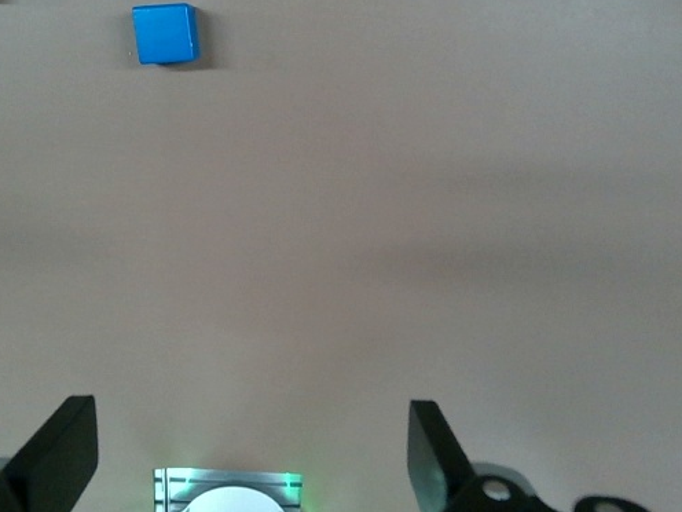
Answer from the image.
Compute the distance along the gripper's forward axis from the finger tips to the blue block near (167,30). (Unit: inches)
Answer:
Around 13.3 inches to go.
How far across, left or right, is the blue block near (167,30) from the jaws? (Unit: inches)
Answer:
3.9 inches to the left, roughly.
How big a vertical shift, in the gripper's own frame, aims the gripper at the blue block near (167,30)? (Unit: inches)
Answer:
It's 7.5 inches up.
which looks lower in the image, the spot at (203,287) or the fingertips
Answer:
In the image, the fingertips appear lower than the spot at (203,287).
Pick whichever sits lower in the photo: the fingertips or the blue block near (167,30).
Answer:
In the photo, the fingertips appear lower than the blue block near (167,30).
